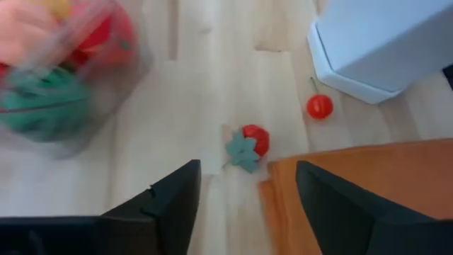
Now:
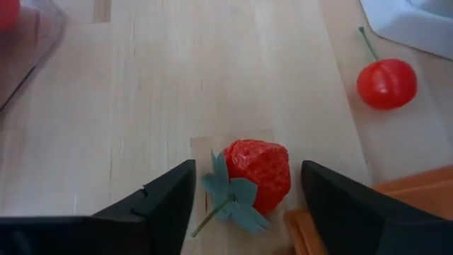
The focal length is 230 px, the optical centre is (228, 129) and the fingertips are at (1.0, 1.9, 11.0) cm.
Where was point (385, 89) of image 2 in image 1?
[318, 109]
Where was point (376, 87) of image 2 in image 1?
[314, 108]
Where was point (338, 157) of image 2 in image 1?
[294, 139]
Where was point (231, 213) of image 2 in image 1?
[240, 160]
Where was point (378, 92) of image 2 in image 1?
[315, 110]
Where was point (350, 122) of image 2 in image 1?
[301, 124]
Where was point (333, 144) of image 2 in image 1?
[292, 132]
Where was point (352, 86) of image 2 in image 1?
[304, 106]
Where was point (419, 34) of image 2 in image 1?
[338, 84]
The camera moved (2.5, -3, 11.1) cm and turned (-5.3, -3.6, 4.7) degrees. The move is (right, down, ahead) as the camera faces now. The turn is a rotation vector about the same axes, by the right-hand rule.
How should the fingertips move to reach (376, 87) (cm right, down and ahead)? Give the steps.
Same point in image 1: (314, 108)
Lens distortion: small
With the camera's turn undone = (314, 108) rotated by (5.3, 3.6, -4.7) degrees = (329, 78)
Parallax in x = 329 - 376 = -47 px
Pixels from centre = 329 - 228 = 101 px
Depth = (focal length × move right - pixels from centre × move ahead) / parallax = (230 × 2.5 - 101 × 11.1) / (-47) = (575 - 1121.1) / (-47) = -546.1 / (-47) = 11.6 cm
Right of the camera ≈ 7.6 cm
Down from the camera ≈ -2.2 cm
From the fingertips = (right, down, depth) - fingertips = (7.6, -2.2, 11.6) - (1.0, 1.9, 11.0) = (6.6, -4.1, 0.6) cm
Would the fingertips close on that exact spot? no
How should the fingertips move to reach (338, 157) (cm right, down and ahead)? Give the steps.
Same point in image 1: (294, 139)
Lens distortion: small
With the camera's turn undone = (294, 139) rotated by (5.3, 3.6, -4.7) degrees = (310, 112)
Parallax in y = 112 - 157 = -45 px
Pixels from centre = 112 - 129 = -17 px
Depth = (focal length × move down - pixels from centre × move ahead) / parallax = (230 × (-3) - (-17) × 11.1) / (-45) = (-690 - (-188.7)) / (-45) = -501.3 / (-45) = 11.1 cm
Right of the camera = (x - centre x) × depth / focal length = (338 - 228) × 11.1 / 230 = 5.3 cm
Down from the camera = (y - centre y) × depth / focal length = (157 - 129) × 11.1 / 230 = 1.4 cm
From the fingertips = (right, down, depth) - fingertips = (5.3, 1.4, 11.1) - (1.0, 1.9, 11.0) = (4.3, -0.5, 0.1) cm
Would the fingertips close on that exact spot? maybe
